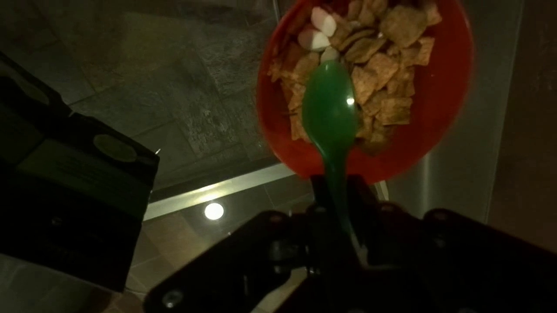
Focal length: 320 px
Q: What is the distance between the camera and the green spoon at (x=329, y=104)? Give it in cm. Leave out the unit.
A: 17.0
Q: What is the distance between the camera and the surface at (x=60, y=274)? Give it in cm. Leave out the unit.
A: 11.2
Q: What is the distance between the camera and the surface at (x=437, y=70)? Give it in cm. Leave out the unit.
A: 18.3
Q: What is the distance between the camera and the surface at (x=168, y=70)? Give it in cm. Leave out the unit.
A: 92.5
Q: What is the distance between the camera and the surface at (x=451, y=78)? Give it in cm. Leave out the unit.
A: 17.9
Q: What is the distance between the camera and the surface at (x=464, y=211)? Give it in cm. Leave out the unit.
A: 28.6
